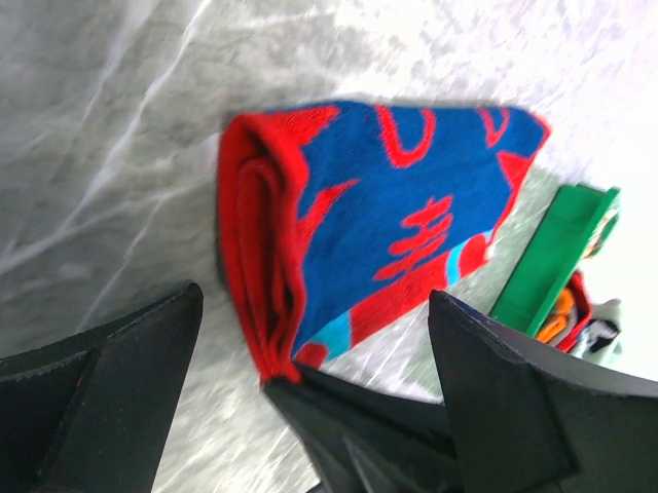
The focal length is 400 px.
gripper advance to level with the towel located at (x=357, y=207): 4.7 centimeters
